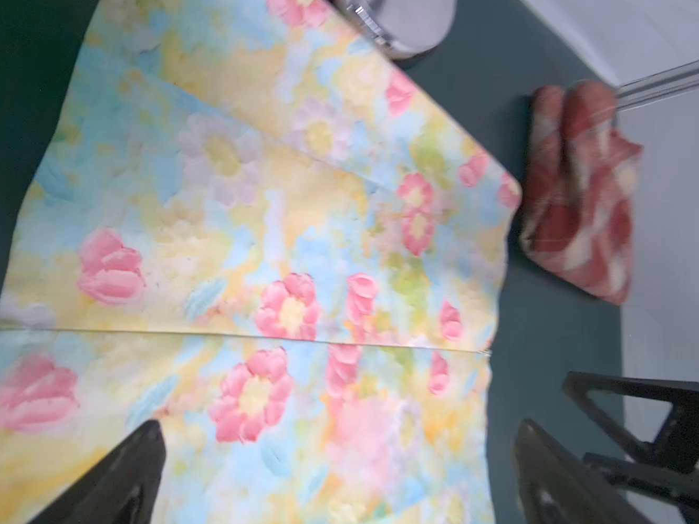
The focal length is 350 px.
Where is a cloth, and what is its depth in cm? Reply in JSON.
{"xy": [256, 271], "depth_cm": 21.4}
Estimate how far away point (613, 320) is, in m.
0.547
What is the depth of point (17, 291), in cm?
15.2
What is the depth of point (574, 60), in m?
0.521
